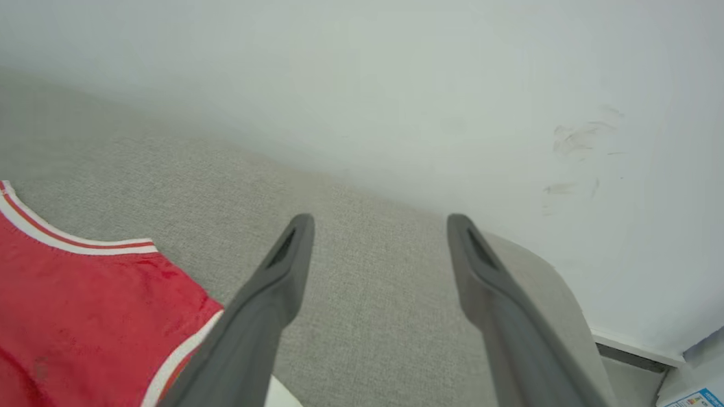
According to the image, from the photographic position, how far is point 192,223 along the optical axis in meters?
0.304

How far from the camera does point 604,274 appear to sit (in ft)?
2.086

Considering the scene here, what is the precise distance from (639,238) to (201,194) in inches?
28.20

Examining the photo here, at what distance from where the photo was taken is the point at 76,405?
175 millimetres

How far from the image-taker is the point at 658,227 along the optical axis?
556 mm

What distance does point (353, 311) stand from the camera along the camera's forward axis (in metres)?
0.280

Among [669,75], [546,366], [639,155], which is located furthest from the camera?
[639,155]

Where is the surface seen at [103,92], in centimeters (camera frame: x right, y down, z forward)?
(-47.2, -20.4, 60.9)

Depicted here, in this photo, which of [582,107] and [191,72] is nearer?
[582,107]

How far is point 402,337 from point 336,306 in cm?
6.1

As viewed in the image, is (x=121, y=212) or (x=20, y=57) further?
(x=20, y=57)

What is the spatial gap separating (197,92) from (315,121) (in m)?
0.210

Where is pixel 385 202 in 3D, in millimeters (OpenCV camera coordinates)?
(31, -2, 431)

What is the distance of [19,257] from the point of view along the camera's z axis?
23.4cm

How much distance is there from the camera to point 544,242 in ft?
2.034

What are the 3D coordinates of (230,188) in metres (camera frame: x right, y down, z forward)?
(-0.140, -0.017, 0.357)

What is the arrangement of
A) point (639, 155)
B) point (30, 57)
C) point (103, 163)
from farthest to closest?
point (30, 57) → point (639, 155) → point (103, 163)

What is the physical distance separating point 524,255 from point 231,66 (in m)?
0.529

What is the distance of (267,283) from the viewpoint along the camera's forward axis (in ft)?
0.266

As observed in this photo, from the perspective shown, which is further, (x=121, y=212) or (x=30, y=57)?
(x=30, y=57)

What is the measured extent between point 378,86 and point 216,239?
0.341 meters

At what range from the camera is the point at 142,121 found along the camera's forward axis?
422mm

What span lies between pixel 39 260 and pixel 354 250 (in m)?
0.246
